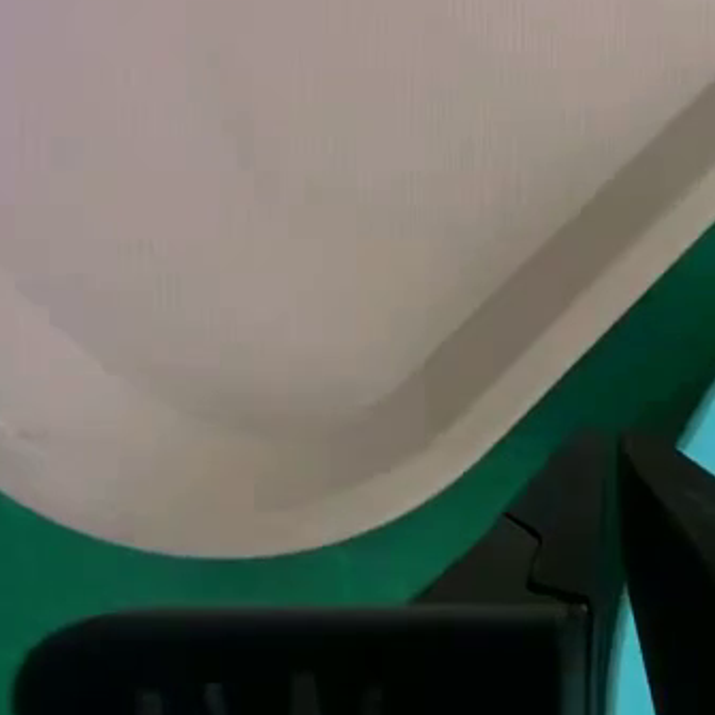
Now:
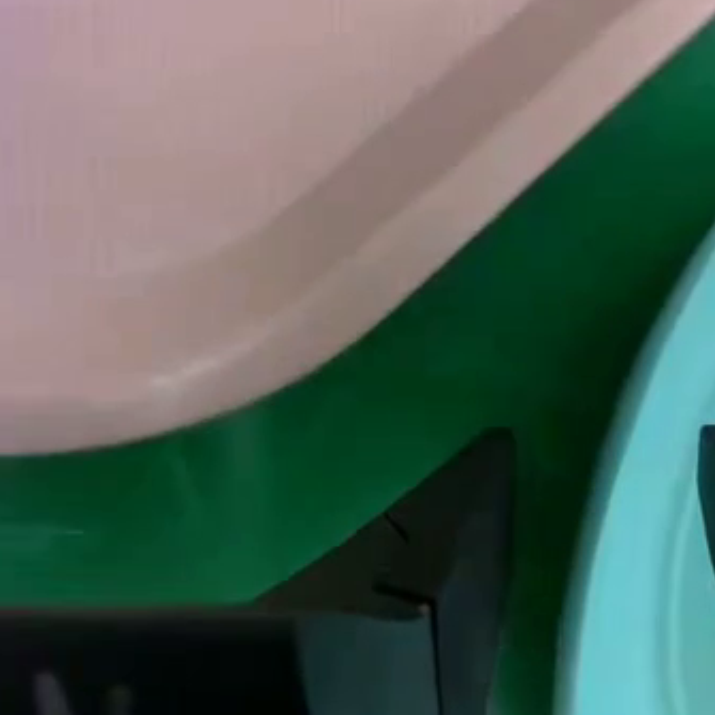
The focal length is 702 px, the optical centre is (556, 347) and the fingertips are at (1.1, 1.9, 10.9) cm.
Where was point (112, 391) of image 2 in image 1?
[341, 495]
